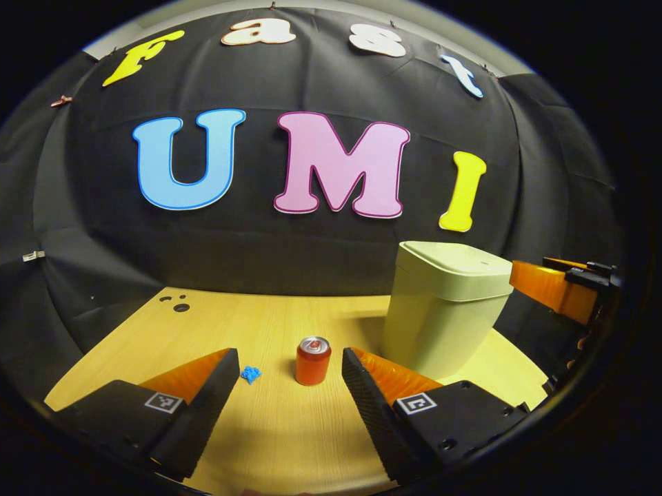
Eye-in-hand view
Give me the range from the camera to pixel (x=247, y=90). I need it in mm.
~413mm
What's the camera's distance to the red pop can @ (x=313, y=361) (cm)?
~32.1cm
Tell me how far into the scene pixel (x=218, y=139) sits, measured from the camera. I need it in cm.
~44.8cm
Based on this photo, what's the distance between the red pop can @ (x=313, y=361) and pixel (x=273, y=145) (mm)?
~556mm
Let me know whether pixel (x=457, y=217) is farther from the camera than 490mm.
yep
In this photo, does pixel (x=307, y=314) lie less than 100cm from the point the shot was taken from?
yep
